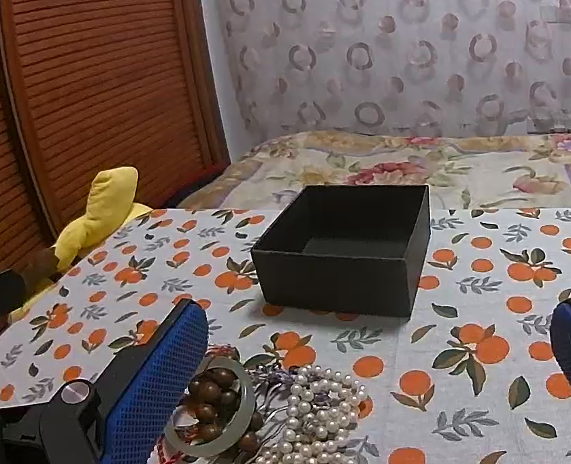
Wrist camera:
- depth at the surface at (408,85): 2017mm
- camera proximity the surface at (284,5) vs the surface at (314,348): the surface at (314,348)
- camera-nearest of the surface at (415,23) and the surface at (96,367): the surface at (96,367)
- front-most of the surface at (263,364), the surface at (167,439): the surface at (167,439)
